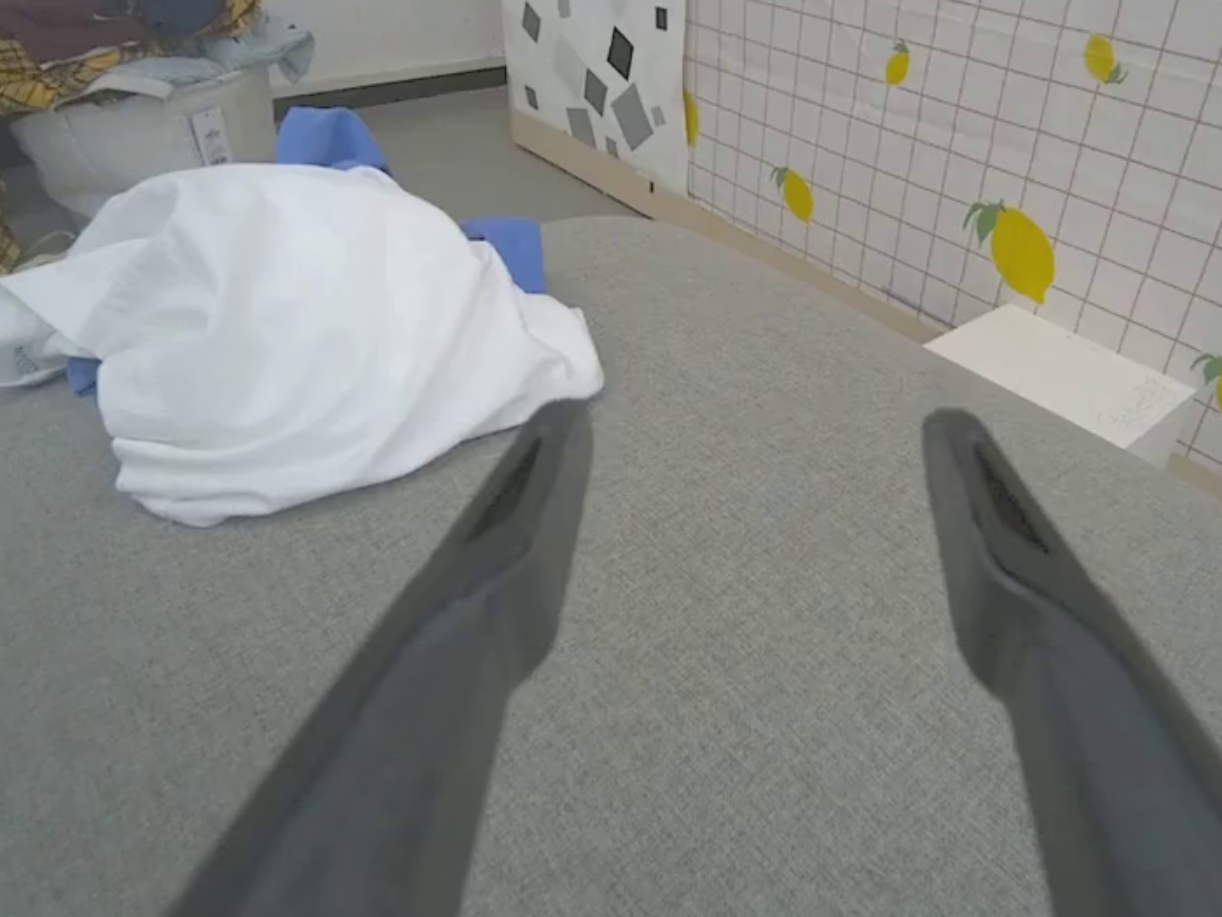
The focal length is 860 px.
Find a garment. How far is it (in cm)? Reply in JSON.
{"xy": [306, 320], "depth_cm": 32.7}
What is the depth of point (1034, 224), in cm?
92.0
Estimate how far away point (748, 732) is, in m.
0.25
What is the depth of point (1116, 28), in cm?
79.2
